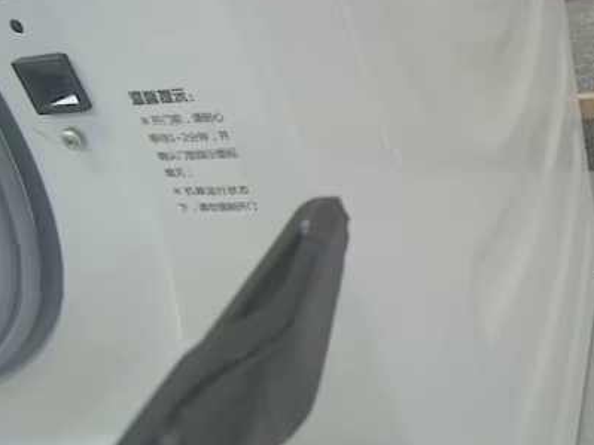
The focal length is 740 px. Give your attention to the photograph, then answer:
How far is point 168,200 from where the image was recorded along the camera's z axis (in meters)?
0.263

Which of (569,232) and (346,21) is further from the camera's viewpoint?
(569,232)

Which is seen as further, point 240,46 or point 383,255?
point 383,255

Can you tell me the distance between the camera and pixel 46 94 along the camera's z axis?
0.284 metres

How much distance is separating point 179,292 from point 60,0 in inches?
4.46

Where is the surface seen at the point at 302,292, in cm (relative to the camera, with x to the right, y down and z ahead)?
(0.1, 0.8, 9.1)

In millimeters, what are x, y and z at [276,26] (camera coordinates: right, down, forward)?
(-7, -57, 214)

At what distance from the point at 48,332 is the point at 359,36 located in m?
0.220

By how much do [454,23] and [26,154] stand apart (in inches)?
7.40

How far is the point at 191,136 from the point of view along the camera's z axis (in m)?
0.241

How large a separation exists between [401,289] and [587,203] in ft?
1.522

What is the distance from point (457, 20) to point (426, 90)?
58mm

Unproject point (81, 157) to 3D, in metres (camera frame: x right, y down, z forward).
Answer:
(-0.078, -0.026, 0.298)

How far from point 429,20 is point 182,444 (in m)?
0.267

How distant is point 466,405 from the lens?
0.358m

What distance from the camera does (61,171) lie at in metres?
0.309

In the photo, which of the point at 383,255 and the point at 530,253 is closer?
the point at 383,255

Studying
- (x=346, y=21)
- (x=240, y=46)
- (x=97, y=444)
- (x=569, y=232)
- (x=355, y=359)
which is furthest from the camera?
(x=569, y=232)

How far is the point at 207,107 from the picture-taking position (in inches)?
9.10

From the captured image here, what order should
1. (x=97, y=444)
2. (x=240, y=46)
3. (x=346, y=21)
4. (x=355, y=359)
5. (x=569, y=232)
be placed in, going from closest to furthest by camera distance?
(x=240, y=46), (x=346, y=21), (x=355, y=359), (x=97, y=444), (x=569, y=232)

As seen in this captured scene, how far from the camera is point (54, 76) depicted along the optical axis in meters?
0.276

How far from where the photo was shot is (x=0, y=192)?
1.077ft

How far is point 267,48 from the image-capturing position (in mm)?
215
